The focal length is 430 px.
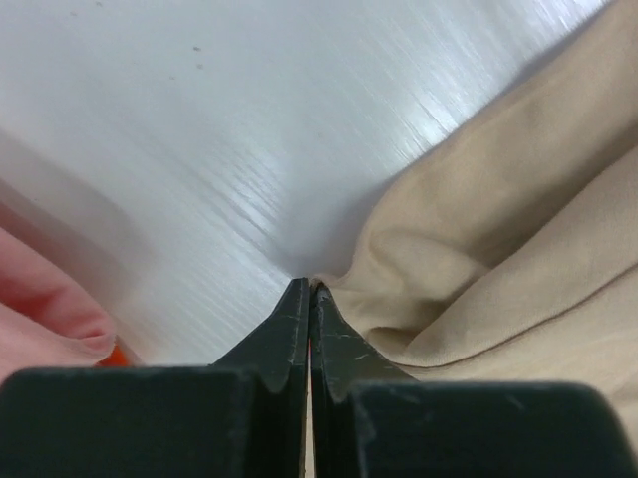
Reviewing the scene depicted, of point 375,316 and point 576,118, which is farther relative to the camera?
point 375,316

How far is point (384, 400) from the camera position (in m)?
0.032

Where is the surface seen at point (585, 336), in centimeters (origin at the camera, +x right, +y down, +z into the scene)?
(8.9, 3.2, 14.4)

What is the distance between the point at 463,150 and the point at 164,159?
91mm

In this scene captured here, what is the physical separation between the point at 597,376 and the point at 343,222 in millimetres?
113

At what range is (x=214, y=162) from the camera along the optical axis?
0.134m

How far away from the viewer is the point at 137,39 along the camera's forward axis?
0.119m

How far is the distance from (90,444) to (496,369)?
0.150 meters

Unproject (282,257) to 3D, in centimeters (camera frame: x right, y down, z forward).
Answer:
(-1.3, 0.6, 14.9)

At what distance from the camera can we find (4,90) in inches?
5.02

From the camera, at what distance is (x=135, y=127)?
13.0 cm

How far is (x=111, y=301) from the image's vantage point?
0.164 metres

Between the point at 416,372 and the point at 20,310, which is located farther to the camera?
the point at 416,372

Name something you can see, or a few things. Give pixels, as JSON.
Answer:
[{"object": "orange shirt", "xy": [115, 354]}]

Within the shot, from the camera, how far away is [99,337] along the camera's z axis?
0.428 ft

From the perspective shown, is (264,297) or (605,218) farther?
(264,297)

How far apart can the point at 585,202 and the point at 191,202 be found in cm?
11.9

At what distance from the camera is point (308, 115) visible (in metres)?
0.125
